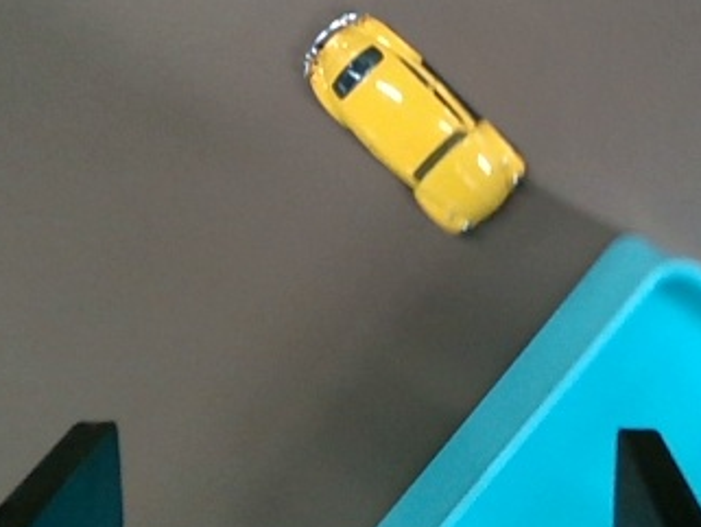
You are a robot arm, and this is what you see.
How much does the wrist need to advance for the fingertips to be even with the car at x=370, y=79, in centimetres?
20.7 centimetres.
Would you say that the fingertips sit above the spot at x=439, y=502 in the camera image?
Yes.
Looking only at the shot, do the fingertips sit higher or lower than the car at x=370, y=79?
Lower.
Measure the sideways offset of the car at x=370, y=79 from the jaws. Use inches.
Left by 0.5 inches.
